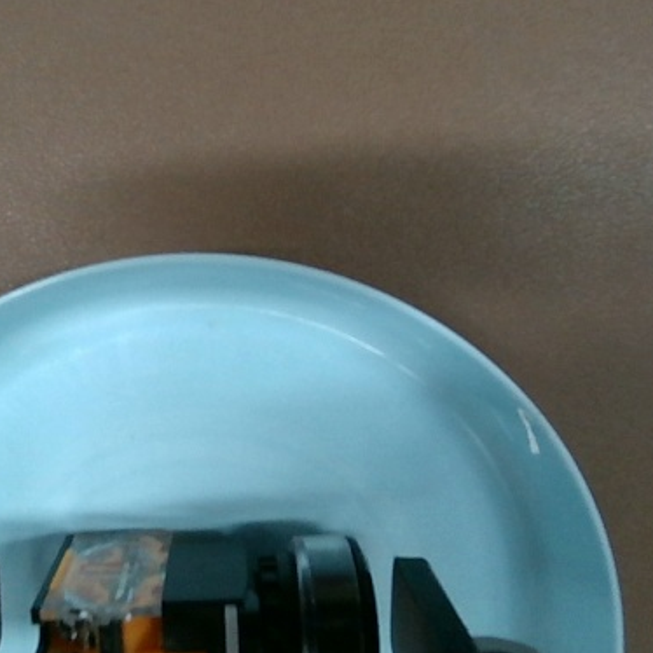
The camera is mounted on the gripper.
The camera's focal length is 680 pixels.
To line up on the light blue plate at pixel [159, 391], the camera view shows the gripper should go up.
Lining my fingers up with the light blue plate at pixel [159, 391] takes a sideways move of 0.007 m to the left.
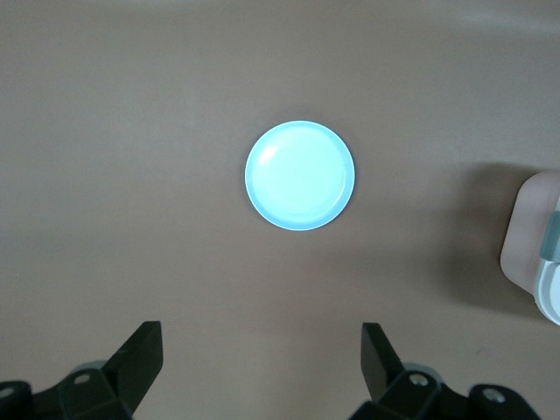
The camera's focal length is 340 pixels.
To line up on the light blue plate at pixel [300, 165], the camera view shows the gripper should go up.
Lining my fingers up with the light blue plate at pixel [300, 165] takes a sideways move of 0.040 m to the right.
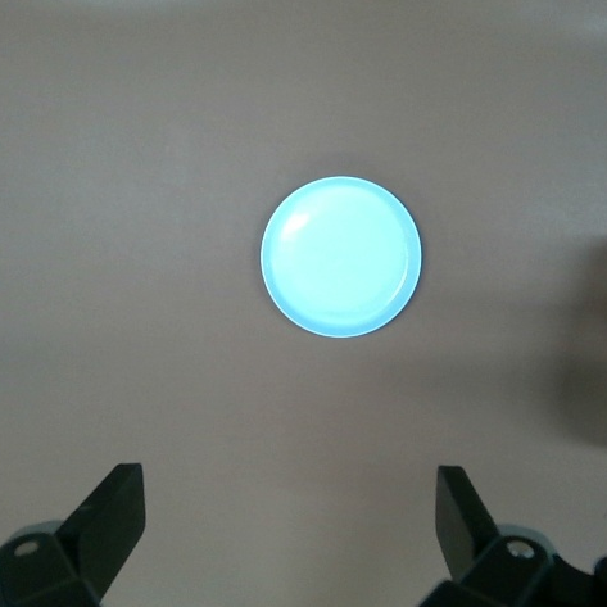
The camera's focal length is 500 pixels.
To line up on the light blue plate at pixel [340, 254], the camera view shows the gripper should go up.
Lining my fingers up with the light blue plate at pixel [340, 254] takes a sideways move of 0.033 m to the right.
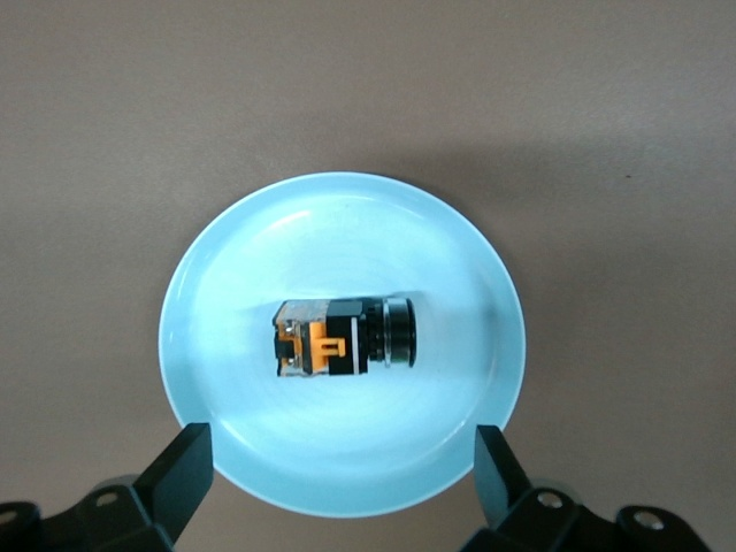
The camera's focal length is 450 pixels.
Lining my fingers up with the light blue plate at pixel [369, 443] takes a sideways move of 0.009 m to the right.
